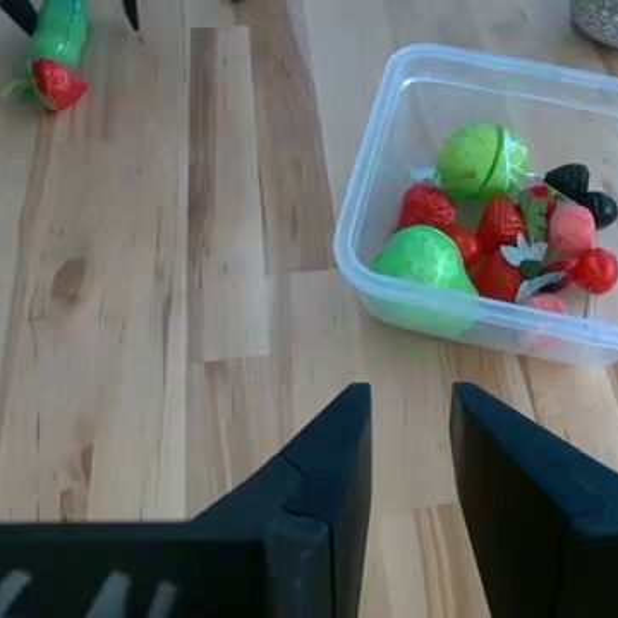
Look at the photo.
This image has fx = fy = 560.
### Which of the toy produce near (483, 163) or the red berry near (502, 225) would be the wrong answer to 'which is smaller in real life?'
The toy produce

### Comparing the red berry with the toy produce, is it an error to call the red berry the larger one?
Yes

